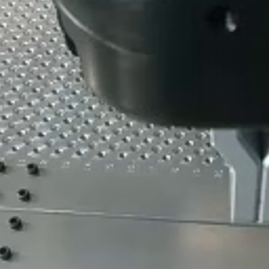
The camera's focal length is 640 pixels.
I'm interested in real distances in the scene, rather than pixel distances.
[INFO] pixel <219, 206> / pixel <110, 242> distance: 98 mm
[INFO] pixel <244, 232> depth estimate: 525 mm
[INFO] camera depth of pixel <219, 206>: 545 mm
[INFO] farther object (pixel <47, 74> | pixel <81, 259>): pixel <47, 74>
[INFO] distance from camera to pixel <110, 242>: 528 mm
